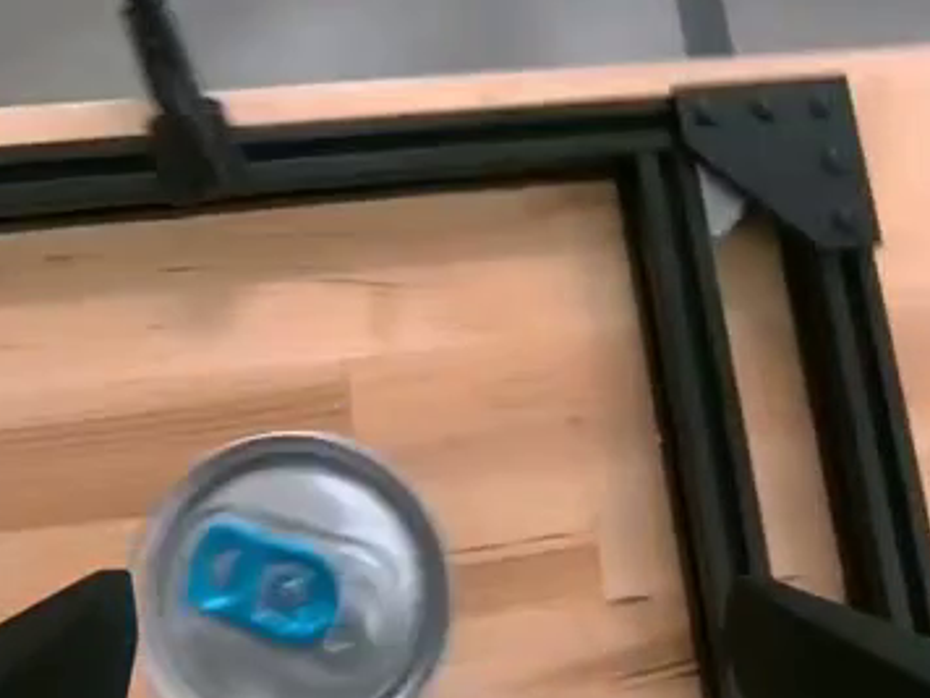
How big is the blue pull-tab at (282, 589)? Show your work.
True size ≈ 2.4 cm
Edge pixels: (194, 555), (335, 611)
Size in pixels = √((335 - 194)² + (611 - 555)²) = 152 px
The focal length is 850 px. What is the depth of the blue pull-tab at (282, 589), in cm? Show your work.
Distance from the camera = focal length × true size / size in pixels = 850 × 2.4 / 152 = 13.4 cm
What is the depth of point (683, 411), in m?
0.271
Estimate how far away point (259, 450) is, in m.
0.142
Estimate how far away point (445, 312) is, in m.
0.284
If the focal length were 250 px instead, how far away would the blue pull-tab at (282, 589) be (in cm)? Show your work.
Distance from the camera = focal length × true size / size in pixels = 250 × 2.4 / 152 = 3.9 cm
